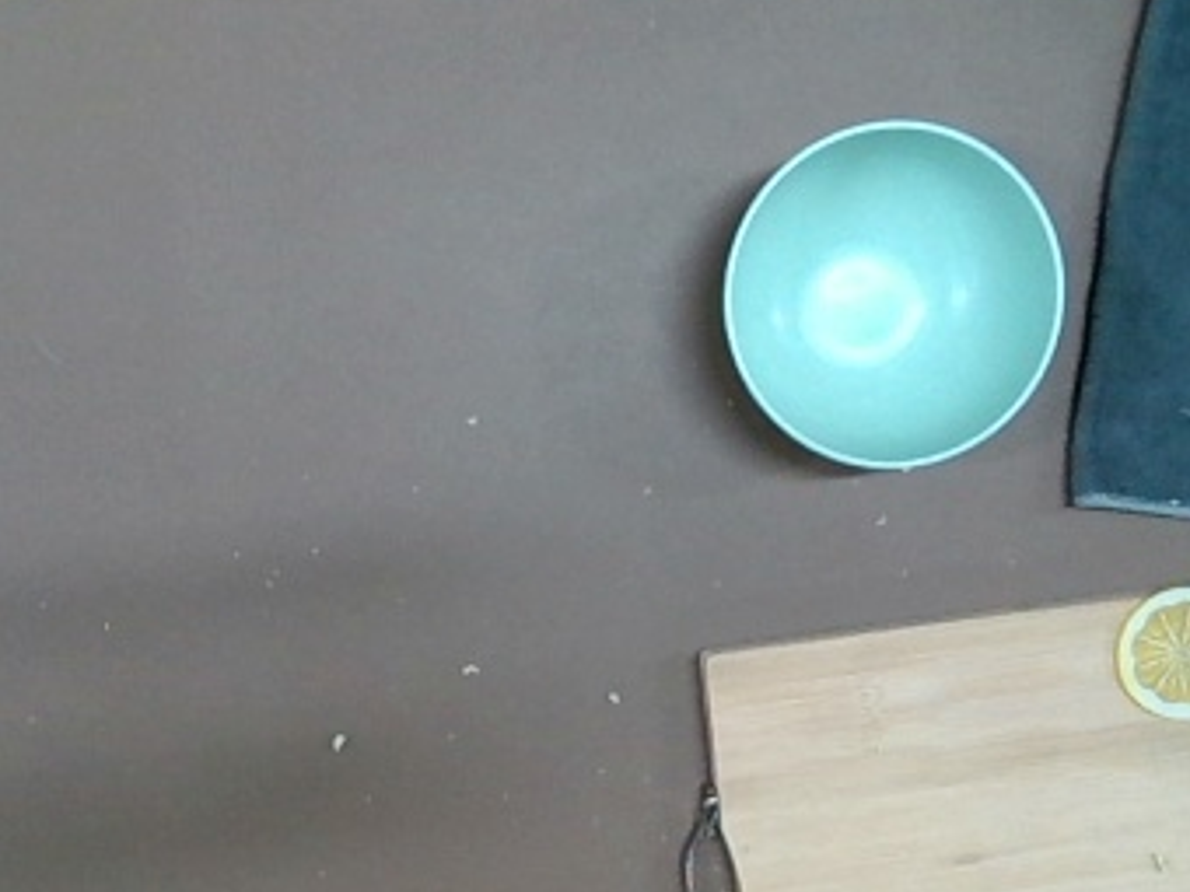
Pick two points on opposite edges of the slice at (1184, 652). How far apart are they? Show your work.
Actual size ~ 5.7 cm
Edge pixels: (1184, 589), (1184, 718)
Size in pixels = 718 - 589 = 129 px
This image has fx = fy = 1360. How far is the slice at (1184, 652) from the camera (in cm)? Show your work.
Distance = focal length * actual size / size in pixels = 1360 * 5.7 / 129 = 60.1 cm
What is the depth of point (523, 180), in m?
0.569
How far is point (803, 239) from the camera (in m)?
0.556
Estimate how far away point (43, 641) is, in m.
0.591
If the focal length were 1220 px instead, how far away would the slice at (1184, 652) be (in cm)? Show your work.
Distance = focal length * actual size / size in pixels = 1220 * 5.7 / 129 = 53.9 cm
